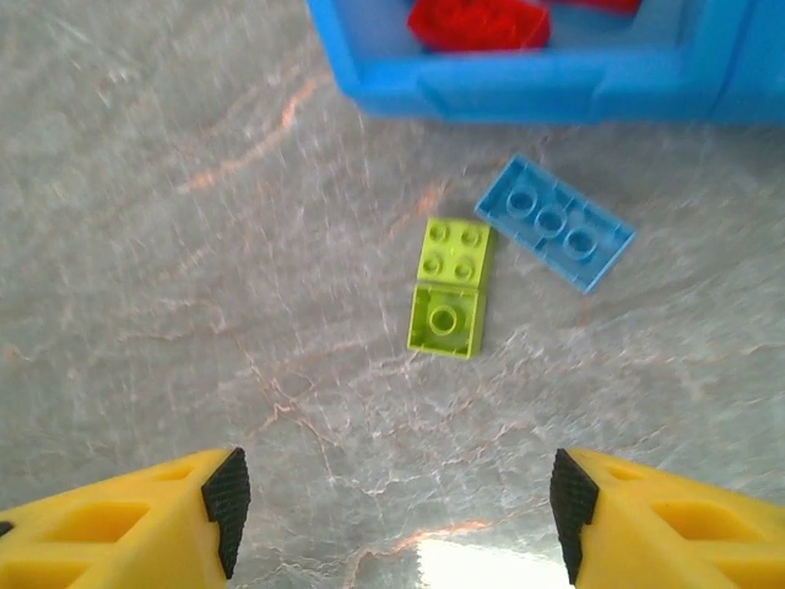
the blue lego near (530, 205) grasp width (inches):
1.2
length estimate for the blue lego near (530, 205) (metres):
0.063
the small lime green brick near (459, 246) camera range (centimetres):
23.1
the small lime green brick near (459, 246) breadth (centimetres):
3.3
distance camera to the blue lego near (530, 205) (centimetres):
21.8
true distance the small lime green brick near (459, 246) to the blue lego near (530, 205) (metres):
0.038
